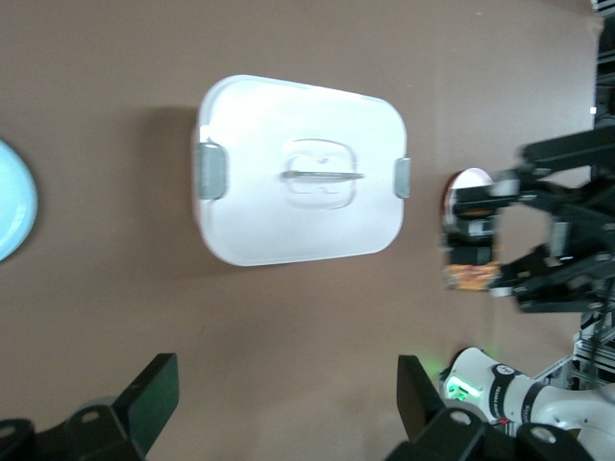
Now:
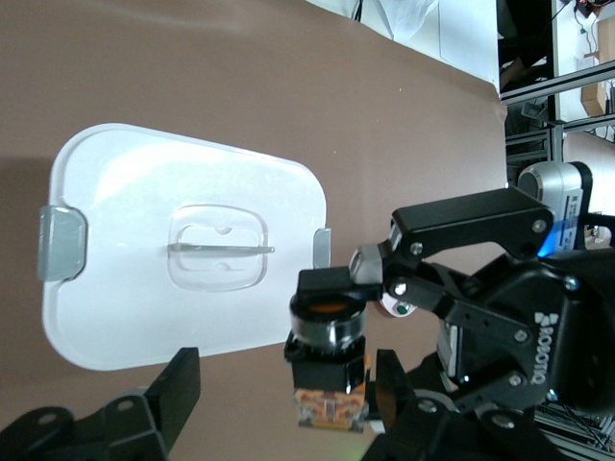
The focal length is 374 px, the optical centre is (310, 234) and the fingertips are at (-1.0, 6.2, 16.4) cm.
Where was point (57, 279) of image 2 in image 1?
[210, 198]
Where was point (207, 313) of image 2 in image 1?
[312, 227]
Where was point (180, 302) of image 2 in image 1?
[292, 217]
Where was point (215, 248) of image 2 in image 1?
[318, 174]
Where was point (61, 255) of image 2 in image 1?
[212, 180]
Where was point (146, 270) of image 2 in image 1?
[268, 192]
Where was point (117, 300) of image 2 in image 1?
[251, 214]
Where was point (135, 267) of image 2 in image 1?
[261, 189]
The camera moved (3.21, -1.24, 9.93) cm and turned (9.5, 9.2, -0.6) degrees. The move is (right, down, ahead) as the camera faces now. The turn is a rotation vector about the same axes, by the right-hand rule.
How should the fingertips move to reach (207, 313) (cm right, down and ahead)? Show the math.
Match in image 1: (312, 227)
Lens distortion: small
Without the rotation = (312, 227) rotated by (-9.5, -9.2, 0.6) degrees = (251, 290)
Parallax in x = 251 - 207 = 44 px
Pixels from centre = 251 - 310 = -59 px
Depth = (focal length * move right - pixels from centre * move ahead) / parallax = (374 * 3.21 - (-59) * 9.93) / 44 = (1200.54 - (-585.87)) / 44 = 1786.41 / 44 = 40.6 cm
Right of the camera = (x - centre x) * depth / focal length = (207 - 310) * 40.6 / 374 = -11.2 cm
Down from the camera = (y - centre y) * depth / focal length = (313 - 234) * 40.6 / 374 = 8.6 cm
Offset = (right, down, depth) - fingertips = (-11.2, 8.6, 40.6) - (-1.0, 6.2, 16.4) = (-10.2, 2.4, 24.2) cm
Between the fingers? no
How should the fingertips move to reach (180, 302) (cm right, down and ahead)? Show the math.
Match in image 1: (292, 217)
Lens distortion: small
Without the rotation = (292, 217) rotated by (-9.5, -9.2, 0.6) degrees = (230, 279)
Parallax in x = 230 - 180 = 50 px
Pixels from centre = 230 - 310 = -80 px
Depth = (focal length * move right - pixels from centre * move ahead) / parallax = (374 * 3.21 - (-80) * 9.93) / 50 = (1200.54 - (-794.4)) / 50 = 1994.94 / 50 = 39.9 cm
Right of the camera: about -14.0 cm
Down from the camera: about 7.2 cm
Offset = (right, down, depth) - fingertips = (-14.0, 7.2, 39.9) - (-1.0, 6.2, 16.4) = (-13.0, 1.0, 23.5) cm
Between the fingers? no
